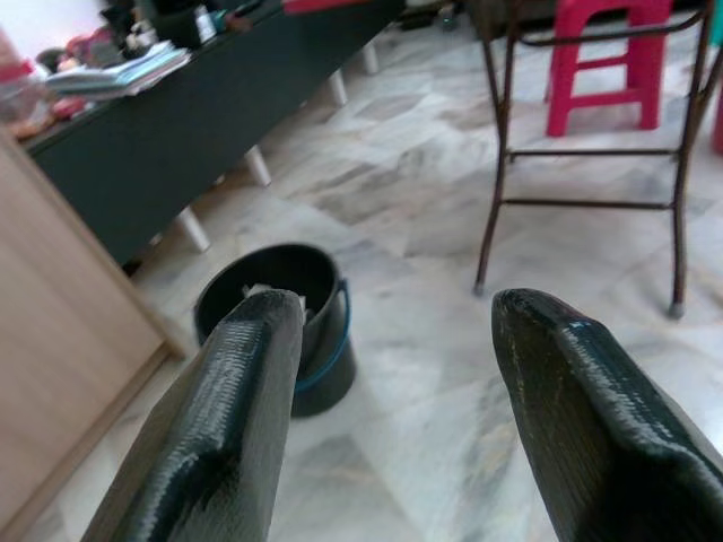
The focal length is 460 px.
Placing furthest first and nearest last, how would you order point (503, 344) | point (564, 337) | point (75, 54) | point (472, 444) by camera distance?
point (75, 54)
point (472, 444)
point (503, 344)
point (564, 337)

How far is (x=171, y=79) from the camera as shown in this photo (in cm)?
120.0

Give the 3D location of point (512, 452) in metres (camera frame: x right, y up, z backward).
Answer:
(0.265, -0.320, -0.821)

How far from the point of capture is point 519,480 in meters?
0.786

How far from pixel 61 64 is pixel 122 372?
0.872m

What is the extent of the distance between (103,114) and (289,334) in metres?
1.193

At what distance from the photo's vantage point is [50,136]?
973 mm

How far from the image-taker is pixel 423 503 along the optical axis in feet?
2.601

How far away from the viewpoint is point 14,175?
0.804 m

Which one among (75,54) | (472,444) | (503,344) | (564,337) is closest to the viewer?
(564,337)

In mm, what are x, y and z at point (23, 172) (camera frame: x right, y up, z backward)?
(-609, 182, -815)

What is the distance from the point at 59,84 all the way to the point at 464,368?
1.199 metres

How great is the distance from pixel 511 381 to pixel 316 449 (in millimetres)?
877

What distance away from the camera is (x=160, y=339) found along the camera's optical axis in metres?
1.100

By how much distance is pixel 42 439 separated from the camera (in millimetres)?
879

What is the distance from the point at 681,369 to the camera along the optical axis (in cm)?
85.0

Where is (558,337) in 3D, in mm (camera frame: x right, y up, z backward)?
(31, -10, -72)

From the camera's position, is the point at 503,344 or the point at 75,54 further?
the point at 75,54

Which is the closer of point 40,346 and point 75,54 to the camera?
point 40,346

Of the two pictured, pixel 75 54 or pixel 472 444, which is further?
pixel 75 54

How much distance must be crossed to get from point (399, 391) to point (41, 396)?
691 mm

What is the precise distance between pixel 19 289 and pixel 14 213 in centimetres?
13.6

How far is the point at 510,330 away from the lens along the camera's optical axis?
93 mm
